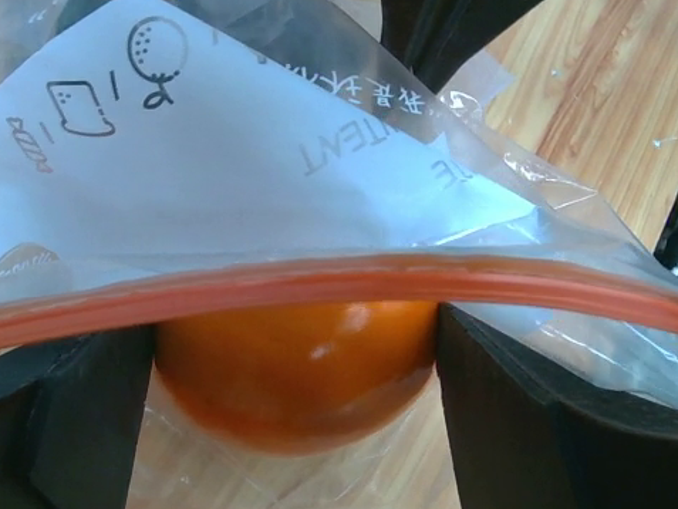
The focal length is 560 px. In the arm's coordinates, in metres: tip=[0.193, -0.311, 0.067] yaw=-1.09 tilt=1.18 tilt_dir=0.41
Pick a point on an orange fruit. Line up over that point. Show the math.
Orange fruit: at (293, 378)
Where the gripper would land: (270, 329)
Error right in the picture ≈ -0.006 m (measured in the arm's xy plane; from this camera angle, the point appears right of the landing spot)
Error up in the picture ≈ -0.022 m
Picture right, in the arm's axes = (cos(yaw), sin(yaw)) = (cos(-1.09), sin(-1.09)) = (0.462, -0.887)
Picture up, in the arm's axes = (-sin(yaw), cos(yaw)) = (0.887, 0.462)
Move = error right × picture right + error up × picture up = -0.006 × (0.462, -0.887) + (-0.022) × (0.887, 0.462) = (-0.022, -0.005) m
New position = tip + move = (0.193, -0.311) + (-0.022, -0.005) = (0.171, -0.316) m
Length of the move = √((-0.022)² + (-0.005)²) = 0.023 m
Already lined up (within 0.02 m)? 0.023 ≥ 0.02, so no
